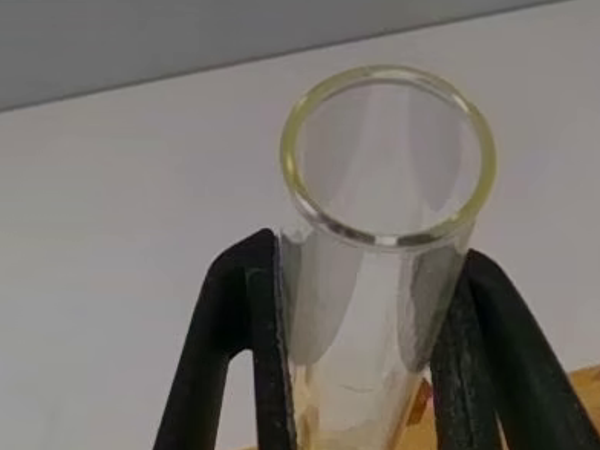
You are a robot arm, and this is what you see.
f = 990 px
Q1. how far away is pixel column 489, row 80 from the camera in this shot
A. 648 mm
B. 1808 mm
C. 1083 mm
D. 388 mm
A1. D.

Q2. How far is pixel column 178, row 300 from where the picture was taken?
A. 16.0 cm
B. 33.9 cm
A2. B.

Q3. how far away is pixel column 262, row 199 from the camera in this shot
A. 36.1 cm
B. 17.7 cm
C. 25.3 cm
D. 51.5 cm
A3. A.

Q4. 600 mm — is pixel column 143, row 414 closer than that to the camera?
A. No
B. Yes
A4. B.

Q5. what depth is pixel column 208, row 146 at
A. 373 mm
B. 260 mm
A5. A.

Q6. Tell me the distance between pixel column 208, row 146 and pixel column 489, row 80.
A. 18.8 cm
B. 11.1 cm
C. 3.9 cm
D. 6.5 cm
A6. B.

